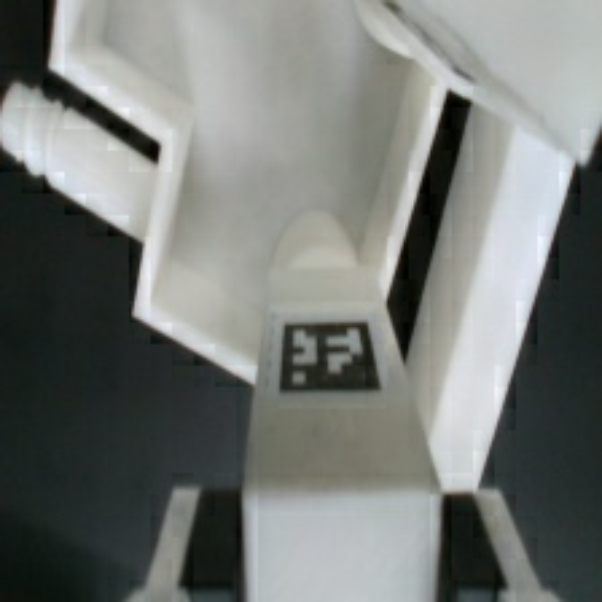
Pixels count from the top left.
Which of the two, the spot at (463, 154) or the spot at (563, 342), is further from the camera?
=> spot at (563, 342)
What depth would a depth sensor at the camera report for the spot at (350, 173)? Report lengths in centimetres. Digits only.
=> 15.0
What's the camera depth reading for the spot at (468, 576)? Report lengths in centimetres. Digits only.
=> 7.0
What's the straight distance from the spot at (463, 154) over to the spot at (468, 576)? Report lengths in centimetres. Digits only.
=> 9.4
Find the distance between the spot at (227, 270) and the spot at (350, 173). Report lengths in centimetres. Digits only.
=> 4.9
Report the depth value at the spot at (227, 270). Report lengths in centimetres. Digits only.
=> 15.4
